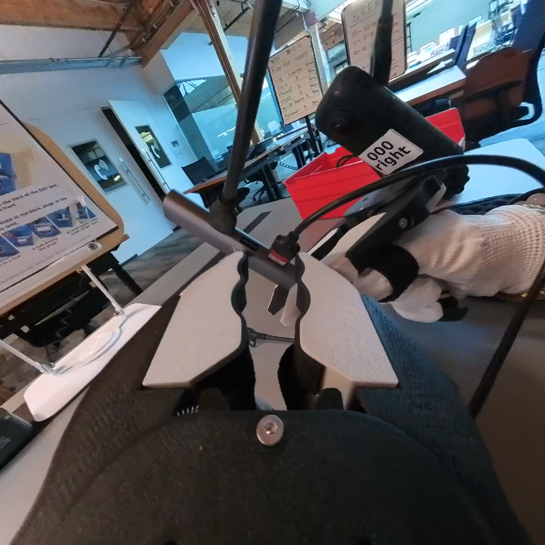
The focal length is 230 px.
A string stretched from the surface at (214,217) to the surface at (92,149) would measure 524.1cm.
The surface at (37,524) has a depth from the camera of 4.1cm.
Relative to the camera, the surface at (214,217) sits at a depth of 12.5cm.
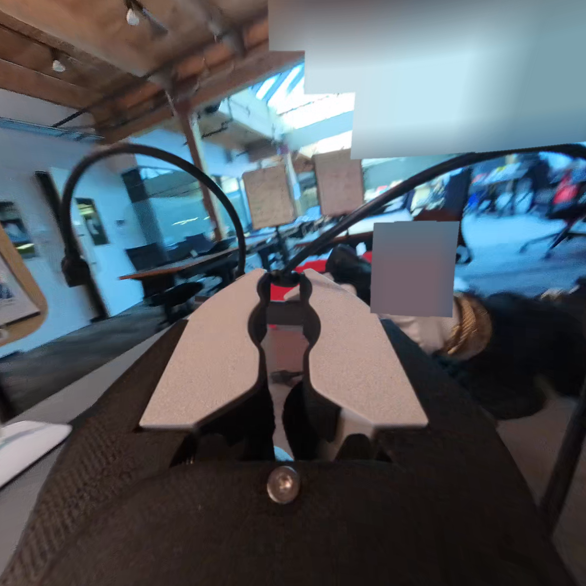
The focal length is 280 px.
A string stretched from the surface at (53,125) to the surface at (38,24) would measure 191.2cm.
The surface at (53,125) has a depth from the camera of 402.9cm.
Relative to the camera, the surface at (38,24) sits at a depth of 252.8cm.
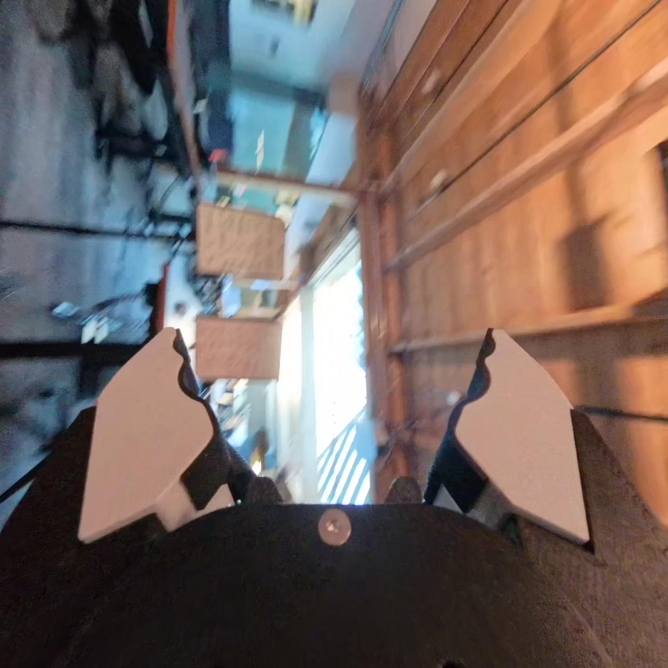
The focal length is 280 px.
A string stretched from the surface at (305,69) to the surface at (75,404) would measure 538.0cm.
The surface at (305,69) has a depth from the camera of 436.5cm.
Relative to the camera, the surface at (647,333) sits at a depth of 173.4cm.
